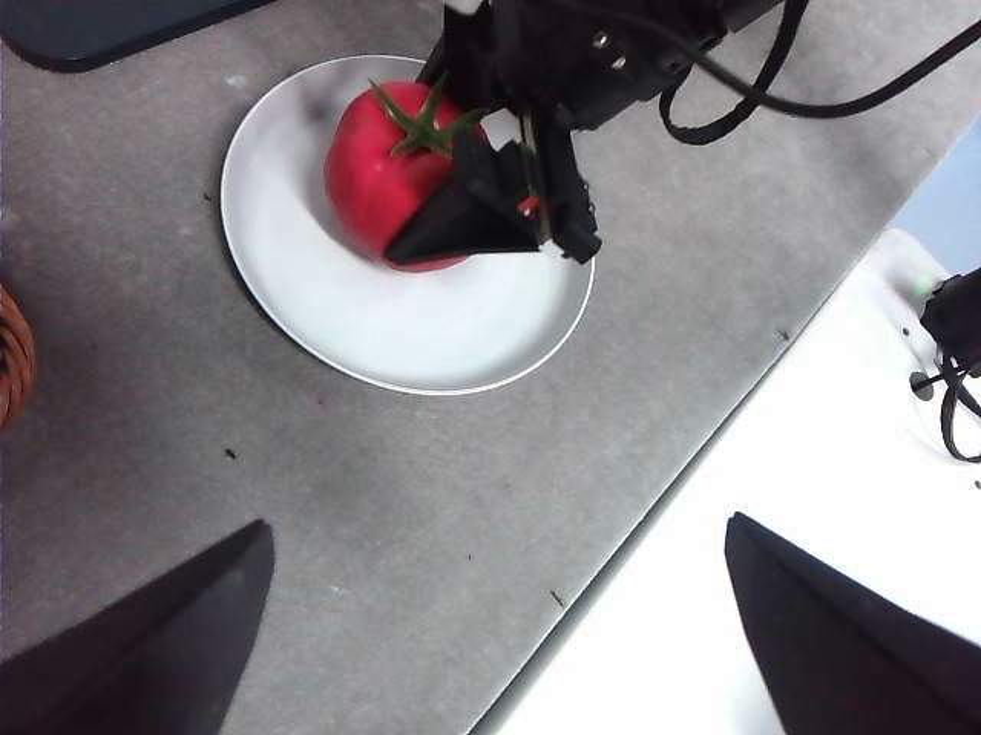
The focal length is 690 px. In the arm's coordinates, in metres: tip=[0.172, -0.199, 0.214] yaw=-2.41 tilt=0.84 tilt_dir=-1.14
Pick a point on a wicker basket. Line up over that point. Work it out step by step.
Wicker basket: at (19, 360)
Going straight down, the gripper lands at: (363, 627)
Error right in the picture ≈ -0.124 m
Error up in the picture ≈ 0.073 m
Picture right, in the arm's axes = (cos(yaw), sin(yaw)) = (cos(-2.41), sin(-2.41)) = (-0.744, -0.668)
Picture up, in the arm's axes = (-sin(yaw), cos(yaw)) = (0.668, -0.744)
Move = error right × picture right + error up × picture up = -0.124 × (-0.744, -0.668) + 0.073 × (0.668, -0.744) = (0.141, 0.029) m
New position = tip + move = (0.172, -0.199) + (0.141, 0.029) = (0.313, -0.170) m
Length of the move = √(0.141² + 0.029²) = 0.144 m
Lined up already (within 0.02 m)? 0.144 ≥ 0.02, so no
